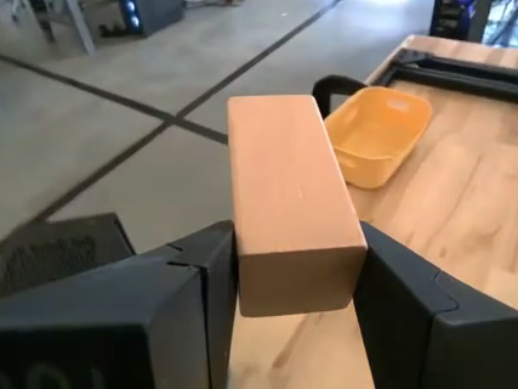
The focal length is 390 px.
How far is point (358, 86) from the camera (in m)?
0.609
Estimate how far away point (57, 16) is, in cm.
304.2
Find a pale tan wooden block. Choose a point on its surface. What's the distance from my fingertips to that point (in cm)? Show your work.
Where the fingertips would meet: pixel (290, 243), depth ≈ 11.0 cm
Pale tan wooden block: pixel (300, 235), depth ≈ 9.0 cm
Forward = object depth - fingertip depth = 9.0 - 11.0 = -2.0 cm
Right of the fingertips ≈ 0.1 cm
Down from the fingertips ≈ -0.5 cm
Straight-line distance = sqrt(forward^2 + right^2 + down^2) = sqrt((-2.0)^2 + 0.1^2 + (-0.5)^2) = 2.1 cm
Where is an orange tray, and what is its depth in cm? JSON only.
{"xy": [375, 127], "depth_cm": 57.6}
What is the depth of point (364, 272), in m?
0.088
